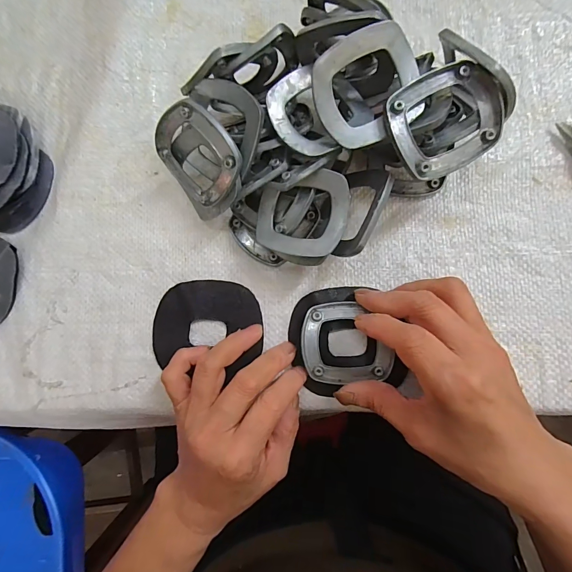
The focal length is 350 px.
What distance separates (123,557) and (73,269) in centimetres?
21.2

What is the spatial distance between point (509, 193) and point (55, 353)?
1.169 ft

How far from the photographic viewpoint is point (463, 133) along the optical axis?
0.211m

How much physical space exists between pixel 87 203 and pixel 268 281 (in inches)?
6.29

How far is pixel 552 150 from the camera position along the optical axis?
254 millimetres

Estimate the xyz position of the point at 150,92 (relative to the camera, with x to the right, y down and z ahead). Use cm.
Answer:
(-11.2, -15.7, 27.3)

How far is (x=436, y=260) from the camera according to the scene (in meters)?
0.257

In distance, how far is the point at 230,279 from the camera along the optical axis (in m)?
0.262

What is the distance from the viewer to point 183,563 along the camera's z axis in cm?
22.7

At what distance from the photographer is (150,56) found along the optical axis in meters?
0.273

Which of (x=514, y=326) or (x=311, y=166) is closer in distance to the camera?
(x=311, y=166)

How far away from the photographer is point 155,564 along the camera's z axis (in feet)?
0.731

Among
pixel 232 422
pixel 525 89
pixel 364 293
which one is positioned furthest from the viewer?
pixel 525 89

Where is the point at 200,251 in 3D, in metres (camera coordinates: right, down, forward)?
(-0.068, -0.027, 0.264)

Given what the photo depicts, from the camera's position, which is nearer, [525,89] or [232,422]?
[232,422]

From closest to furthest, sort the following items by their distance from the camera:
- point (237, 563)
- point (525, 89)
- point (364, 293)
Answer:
1. point (364, 293)
2. point (525, 89)
3. point (237, 563)

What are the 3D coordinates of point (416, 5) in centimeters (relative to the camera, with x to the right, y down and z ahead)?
(9.7, -21.5, 27.2)

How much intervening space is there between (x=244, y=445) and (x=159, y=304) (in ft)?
0.400

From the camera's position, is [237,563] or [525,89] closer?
[525,89]

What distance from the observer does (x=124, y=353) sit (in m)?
0.259

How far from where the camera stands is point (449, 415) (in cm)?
19.0

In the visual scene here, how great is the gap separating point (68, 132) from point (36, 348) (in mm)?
177

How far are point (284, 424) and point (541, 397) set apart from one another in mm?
173
